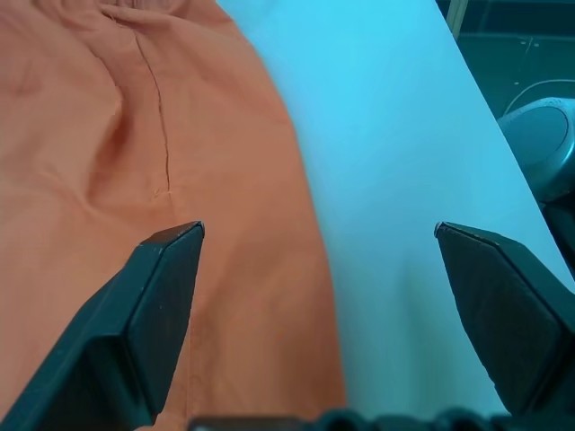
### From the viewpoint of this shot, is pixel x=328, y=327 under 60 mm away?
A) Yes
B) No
B) No

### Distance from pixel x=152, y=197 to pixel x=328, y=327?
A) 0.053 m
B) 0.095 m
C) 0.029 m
B) 0.095 m

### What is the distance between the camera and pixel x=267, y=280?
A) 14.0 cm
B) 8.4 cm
A) 14.0 cm

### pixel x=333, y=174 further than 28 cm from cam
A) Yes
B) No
B) No

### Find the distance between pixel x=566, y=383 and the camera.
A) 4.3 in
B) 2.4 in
B) 2.4 in

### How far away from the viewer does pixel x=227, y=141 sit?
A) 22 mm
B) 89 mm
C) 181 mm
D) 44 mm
C) 181 mm

